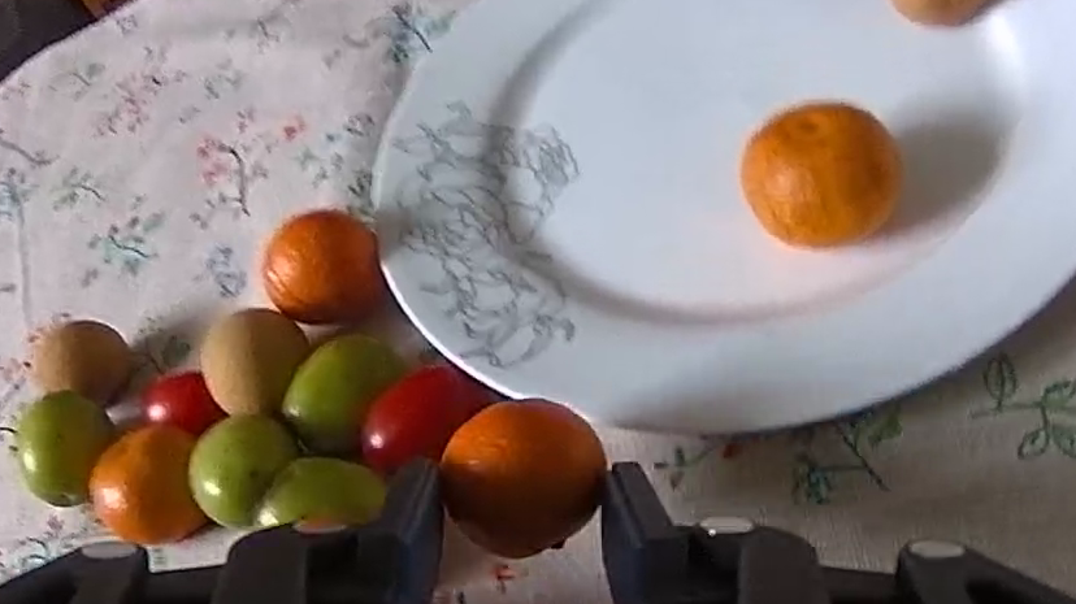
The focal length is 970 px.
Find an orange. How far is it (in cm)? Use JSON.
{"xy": [821, 172], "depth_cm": 19.3}
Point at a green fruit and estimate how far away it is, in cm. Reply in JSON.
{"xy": [243, 452], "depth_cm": 21.2}
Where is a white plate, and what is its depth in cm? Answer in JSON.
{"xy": [576, 247], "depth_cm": 24.3}
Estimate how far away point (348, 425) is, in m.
0.223
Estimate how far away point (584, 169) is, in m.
0.261
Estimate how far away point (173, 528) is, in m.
0.225
